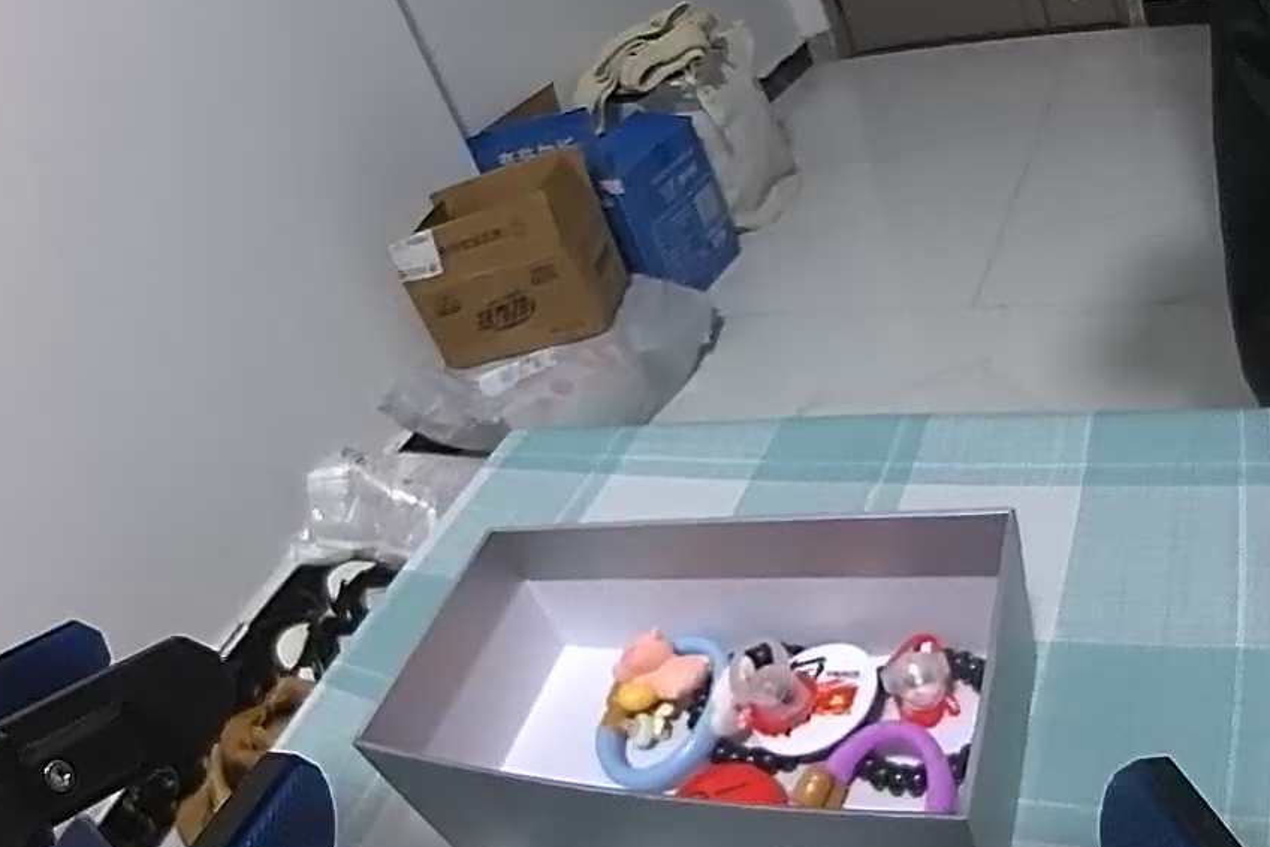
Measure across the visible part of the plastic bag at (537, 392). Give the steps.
Actual span ~ 45.0 cm
Edge pixels: (430, 438), (717, 317)
Span in the image = sqrt((717 - 430)**2 + (438 - 317)**2) = 311 px
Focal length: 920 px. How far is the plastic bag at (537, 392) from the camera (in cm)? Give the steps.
Depth = focal length * actual span / span in the image = 920 * 45.0 / 311 = 133.1 cm
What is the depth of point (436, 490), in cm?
115.4
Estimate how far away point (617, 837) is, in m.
0.230
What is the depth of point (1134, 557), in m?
0.291
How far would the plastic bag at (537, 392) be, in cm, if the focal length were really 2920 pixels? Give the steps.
Depth = focal length * actual span / span in the image = 2920 * 45.0 / 311 = 422.5 cm
